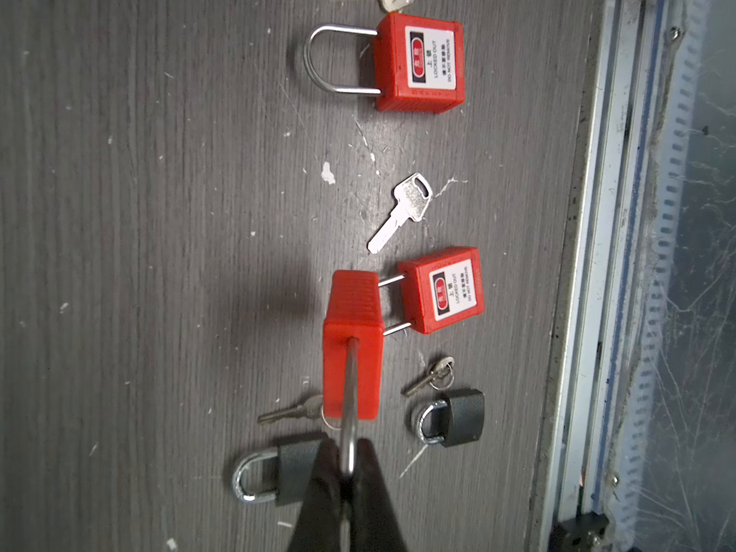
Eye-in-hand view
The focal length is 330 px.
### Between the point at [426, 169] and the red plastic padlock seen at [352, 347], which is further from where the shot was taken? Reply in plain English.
The point at [426, 169] is deeper.

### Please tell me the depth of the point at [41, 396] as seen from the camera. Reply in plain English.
That's 0.132 m.

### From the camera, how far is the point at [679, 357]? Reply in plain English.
Maybe 0.345 m.

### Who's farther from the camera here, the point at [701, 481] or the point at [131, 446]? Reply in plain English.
The point at [701, 481] is more distant.

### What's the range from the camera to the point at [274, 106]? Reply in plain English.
Close to 0.160 m.

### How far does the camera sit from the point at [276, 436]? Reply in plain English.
0.181 m, roughly.

